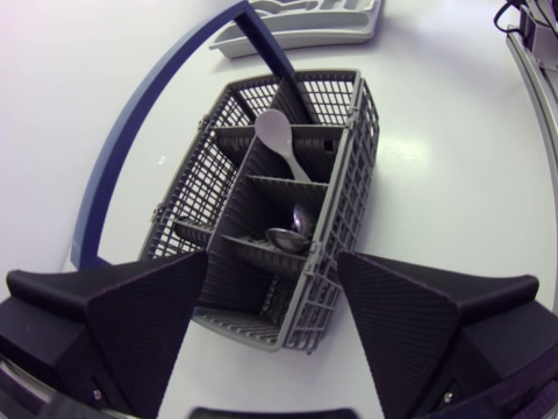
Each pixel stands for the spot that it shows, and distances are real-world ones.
distance from point (284,84) to point (293,263) is roughly 0.161 meters
Comparing point (364,49) with point (441,94), the nearer to the camera is point (441,94).
Between point (65,113) and point (284,84), the one lying at greater depth is point (65,113).
From the lens, point (293,263) is about 0.175 meters away.
The estimated depth of point (424,193) from the camera is 0.246 meters.
Along the camera's viewing axis, point (392,380) is 0.063 meters out.
